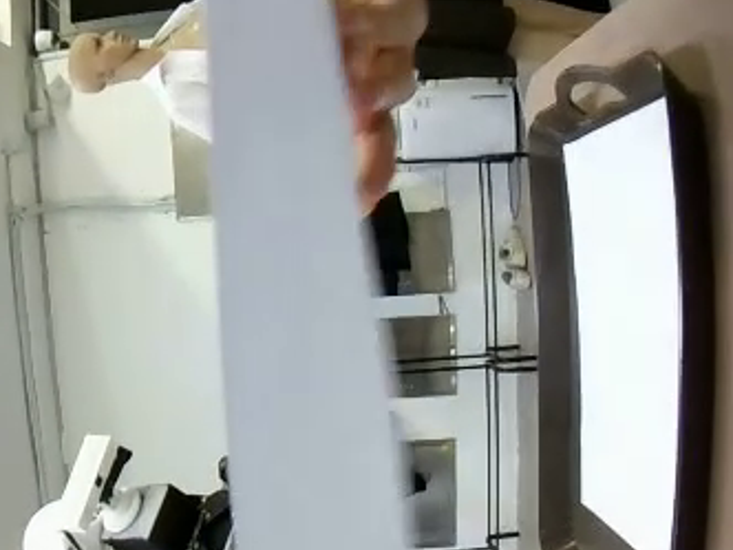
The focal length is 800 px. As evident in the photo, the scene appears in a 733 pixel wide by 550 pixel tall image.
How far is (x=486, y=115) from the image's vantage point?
455.4 centimetres

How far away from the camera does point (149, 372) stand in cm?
464.4

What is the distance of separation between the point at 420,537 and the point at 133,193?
9.380 feet

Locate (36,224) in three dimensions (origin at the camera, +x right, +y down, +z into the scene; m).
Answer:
(-1.962, -0.341, 4.507)

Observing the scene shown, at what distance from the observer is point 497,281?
15.959ft

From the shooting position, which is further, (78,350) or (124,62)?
(78,350)

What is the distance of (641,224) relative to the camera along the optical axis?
504 millimetres

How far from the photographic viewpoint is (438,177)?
479.1 centimetres

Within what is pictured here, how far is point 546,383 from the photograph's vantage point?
0.682 meters

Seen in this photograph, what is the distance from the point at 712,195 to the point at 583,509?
329 mm

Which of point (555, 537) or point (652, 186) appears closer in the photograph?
point (652, 186)

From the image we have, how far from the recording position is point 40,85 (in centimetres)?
460.5

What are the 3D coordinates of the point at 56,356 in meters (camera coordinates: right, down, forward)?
(-1.897, 0.480, 4.619)

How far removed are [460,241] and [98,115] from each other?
2.322 metres

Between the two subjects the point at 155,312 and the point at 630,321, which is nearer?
the point at 630,321

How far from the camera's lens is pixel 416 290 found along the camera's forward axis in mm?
4811

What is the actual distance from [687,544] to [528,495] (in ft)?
15.478

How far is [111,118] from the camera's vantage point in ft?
15.191

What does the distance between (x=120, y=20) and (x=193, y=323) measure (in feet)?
6.830

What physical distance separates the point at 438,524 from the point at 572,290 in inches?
184.15

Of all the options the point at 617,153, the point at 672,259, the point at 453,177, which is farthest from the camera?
the point at 453,177

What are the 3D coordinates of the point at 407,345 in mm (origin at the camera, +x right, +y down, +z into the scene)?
(251, 424, 4840)

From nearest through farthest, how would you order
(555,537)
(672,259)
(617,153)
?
1. (672,259)
2. (617,153)
3. (555,537)
